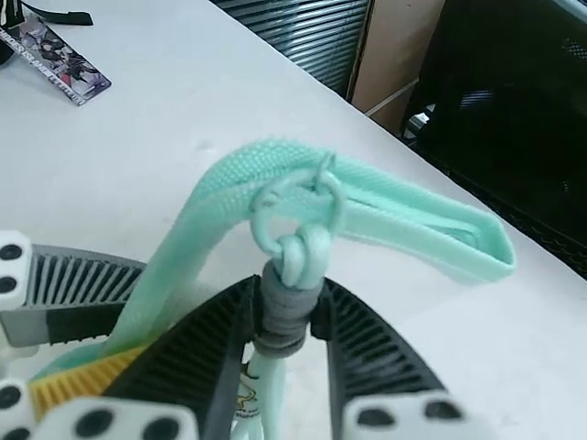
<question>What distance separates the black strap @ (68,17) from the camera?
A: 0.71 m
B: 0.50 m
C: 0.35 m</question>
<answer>B</answer>
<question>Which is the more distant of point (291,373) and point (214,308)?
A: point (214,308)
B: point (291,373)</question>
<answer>B</answer>
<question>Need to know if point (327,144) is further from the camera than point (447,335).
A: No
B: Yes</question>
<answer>B</answer>
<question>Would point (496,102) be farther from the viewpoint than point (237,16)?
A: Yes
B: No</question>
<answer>B</answer>
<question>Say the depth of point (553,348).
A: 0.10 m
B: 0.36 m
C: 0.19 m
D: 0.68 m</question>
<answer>B</answer>
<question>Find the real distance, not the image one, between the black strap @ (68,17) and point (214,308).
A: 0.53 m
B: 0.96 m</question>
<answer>A</answer>
